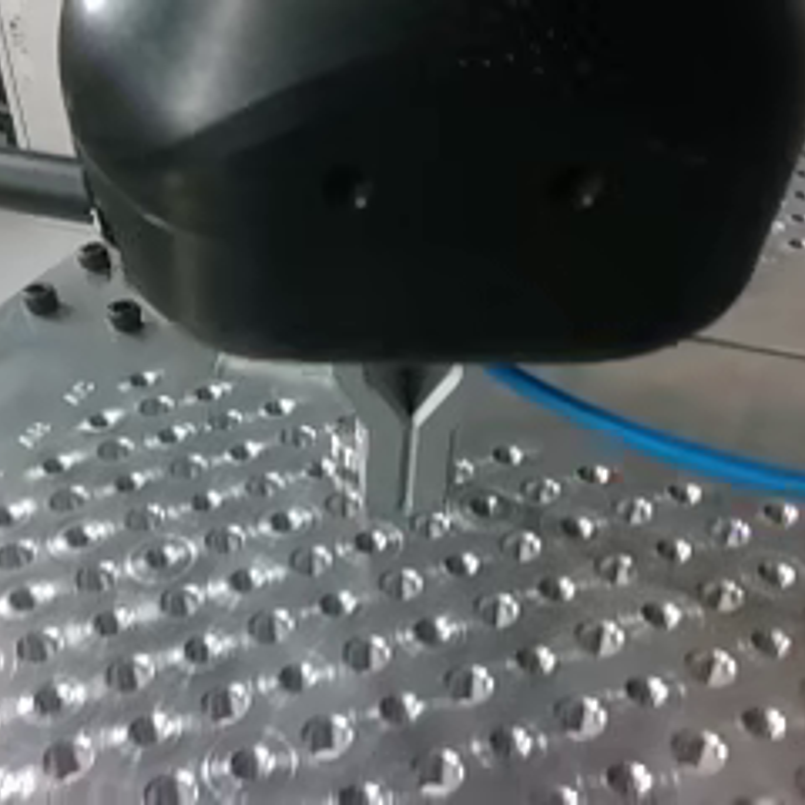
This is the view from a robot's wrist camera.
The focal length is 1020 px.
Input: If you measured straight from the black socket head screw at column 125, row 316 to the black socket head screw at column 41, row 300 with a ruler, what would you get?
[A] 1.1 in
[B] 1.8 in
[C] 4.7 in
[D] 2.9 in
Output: A
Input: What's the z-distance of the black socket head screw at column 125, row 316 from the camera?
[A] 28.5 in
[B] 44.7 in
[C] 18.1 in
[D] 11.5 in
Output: D
